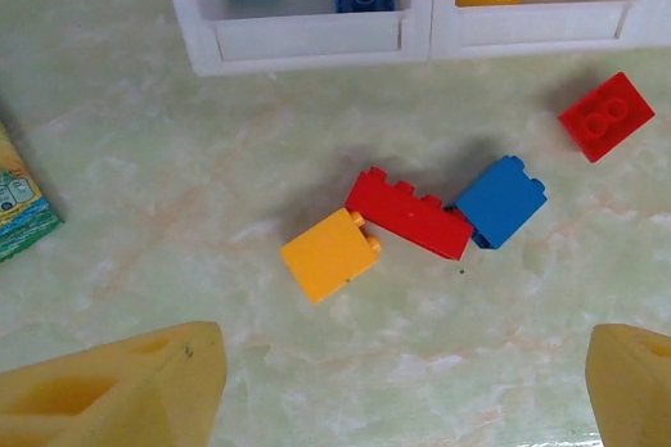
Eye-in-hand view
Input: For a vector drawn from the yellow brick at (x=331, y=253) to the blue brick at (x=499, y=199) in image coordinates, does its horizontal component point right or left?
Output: Right.
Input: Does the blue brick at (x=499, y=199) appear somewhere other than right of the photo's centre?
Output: No.
